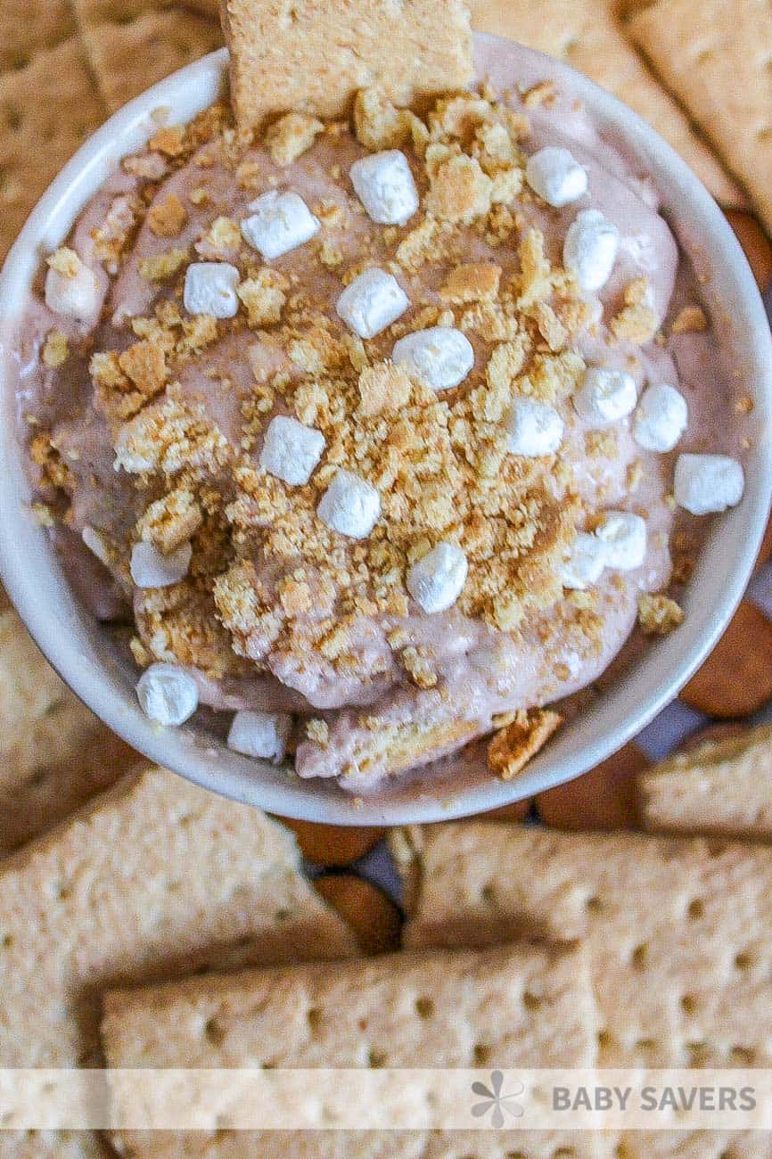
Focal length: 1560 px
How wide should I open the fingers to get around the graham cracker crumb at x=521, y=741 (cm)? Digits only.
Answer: 0.5
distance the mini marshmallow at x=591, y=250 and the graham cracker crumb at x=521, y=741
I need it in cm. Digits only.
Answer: 6.1
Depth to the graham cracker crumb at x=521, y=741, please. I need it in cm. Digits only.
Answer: 19.6
